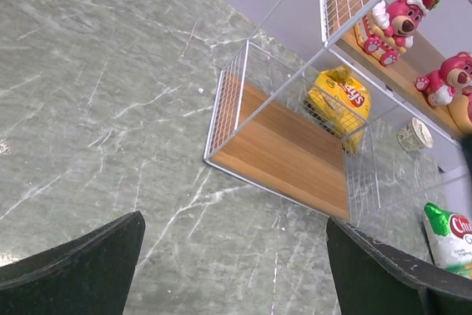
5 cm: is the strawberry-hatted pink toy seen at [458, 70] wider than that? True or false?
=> False.
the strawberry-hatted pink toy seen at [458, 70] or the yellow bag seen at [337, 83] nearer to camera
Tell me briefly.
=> The strawberry-hatted pink toy, it seems.
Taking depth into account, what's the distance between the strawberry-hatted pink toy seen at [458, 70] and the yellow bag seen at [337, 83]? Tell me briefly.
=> Roughly 42.6 cm.
